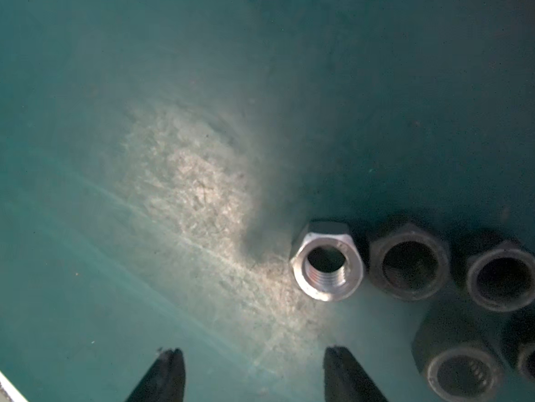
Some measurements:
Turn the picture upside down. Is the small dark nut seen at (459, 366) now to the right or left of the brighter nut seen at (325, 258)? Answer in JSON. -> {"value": "left"}
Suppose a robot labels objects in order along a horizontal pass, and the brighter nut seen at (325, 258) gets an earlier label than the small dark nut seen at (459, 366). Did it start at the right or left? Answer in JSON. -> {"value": "left"}
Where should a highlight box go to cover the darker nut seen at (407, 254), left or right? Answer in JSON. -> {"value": "right"}
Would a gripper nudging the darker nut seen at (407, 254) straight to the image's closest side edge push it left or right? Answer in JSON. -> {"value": "right"}
